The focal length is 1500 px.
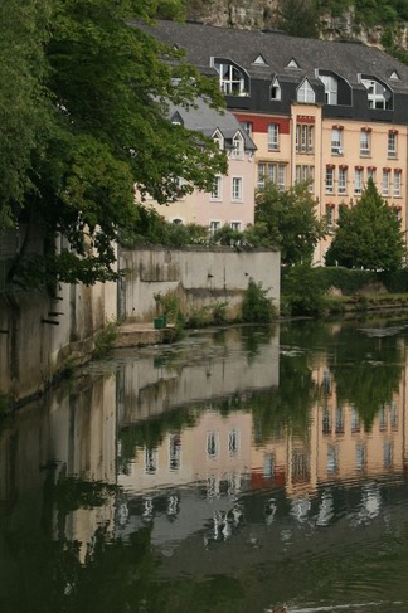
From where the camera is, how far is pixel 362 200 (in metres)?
76.1

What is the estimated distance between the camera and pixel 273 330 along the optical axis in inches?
2333

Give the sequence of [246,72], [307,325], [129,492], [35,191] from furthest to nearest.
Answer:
[246,72] > [307,325] > [35,191] > [129,492]

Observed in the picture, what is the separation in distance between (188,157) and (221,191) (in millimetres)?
35796

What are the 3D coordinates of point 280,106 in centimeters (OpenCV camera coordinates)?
(402, -1056, 7878)

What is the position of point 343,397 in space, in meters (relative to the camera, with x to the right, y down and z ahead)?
(3.38, 2.20, 36.49)

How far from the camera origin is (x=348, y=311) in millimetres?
71486

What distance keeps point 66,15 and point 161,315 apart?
2607cm

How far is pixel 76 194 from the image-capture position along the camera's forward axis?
28.8m

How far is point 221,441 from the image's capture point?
95.3ft

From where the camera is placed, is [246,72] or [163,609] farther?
[246,72]

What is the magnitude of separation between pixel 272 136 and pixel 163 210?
16.0 metres

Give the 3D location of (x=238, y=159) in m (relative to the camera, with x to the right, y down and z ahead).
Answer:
(1.60, -6.80, 69.00)

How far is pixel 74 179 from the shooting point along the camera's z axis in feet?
94.1

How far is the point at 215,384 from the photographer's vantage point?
3886 centimetres

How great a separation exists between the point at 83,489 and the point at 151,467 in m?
2.58

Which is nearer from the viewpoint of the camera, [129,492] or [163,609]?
[163,609]

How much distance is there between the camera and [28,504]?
21.9 m

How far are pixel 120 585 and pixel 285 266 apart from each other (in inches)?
2049

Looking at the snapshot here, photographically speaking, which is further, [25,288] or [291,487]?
[25,288]

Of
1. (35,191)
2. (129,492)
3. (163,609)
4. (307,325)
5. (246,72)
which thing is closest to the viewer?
(163,609)

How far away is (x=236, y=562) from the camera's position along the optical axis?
1852 centimetres

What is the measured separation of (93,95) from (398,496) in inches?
464
